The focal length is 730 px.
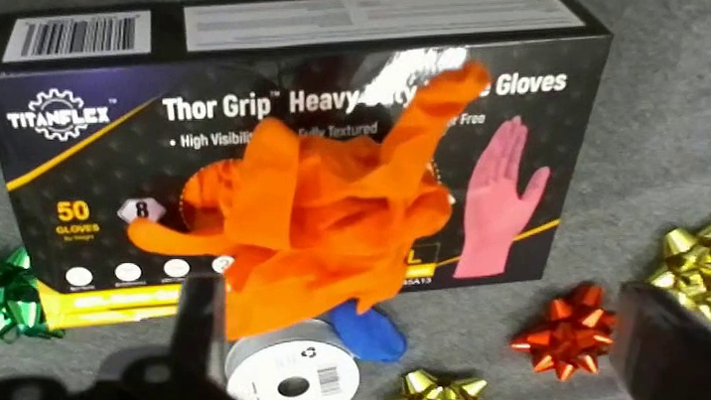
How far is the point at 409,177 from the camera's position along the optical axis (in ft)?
0.801

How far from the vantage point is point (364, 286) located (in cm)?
28.9

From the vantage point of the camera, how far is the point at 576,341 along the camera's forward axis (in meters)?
0.459

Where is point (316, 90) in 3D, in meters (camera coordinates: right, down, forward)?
(-0.015, -0.041, 0.277)

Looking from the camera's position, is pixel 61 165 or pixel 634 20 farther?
pixel 634 20

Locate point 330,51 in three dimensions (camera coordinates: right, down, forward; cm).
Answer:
(-1.0, -5.5, 27.1)

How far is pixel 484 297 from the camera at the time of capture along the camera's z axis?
452 mm

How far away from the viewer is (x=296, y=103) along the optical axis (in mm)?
279

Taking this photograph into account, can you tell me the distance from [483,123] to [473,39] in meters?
0.037

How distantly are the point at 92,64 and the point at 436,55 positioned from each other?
0.414 feet

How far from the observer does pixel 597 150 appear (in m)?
0.395

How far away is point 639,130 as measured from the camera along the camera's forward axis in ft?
1.290

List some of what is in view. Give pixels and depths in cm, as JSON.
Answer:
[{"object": "crumpled orange glove", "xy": [331, 214], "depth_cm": 26.0}]

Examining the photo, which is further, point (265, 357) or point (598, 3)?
point (265, 357)

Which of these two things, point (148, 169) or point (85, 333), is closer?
point (148, 169)

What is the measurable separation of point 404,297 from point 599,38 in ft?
0.668

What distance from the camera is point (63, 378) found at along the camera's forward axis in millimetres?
427

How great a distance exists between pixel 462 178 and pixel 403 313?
15.6 centimetres
